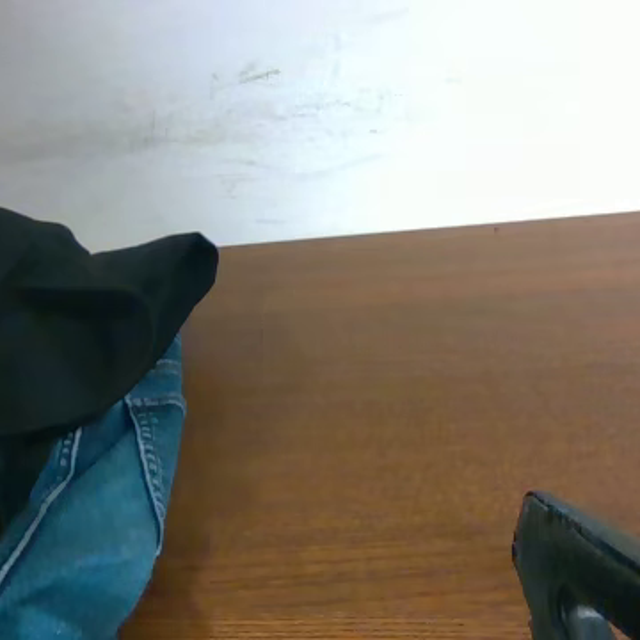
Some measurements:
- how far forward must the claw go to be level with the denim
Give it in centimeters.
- 8.3 centimeters
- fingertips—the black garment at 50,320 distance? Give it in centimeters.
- 18.4 centimeters
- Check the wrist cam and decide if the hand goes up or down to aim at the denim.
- down
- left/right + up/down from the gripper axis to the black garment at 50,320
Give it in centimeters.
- 8.3 centimeters left, 4.0 centimeters down
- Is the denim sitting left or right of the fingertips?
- left
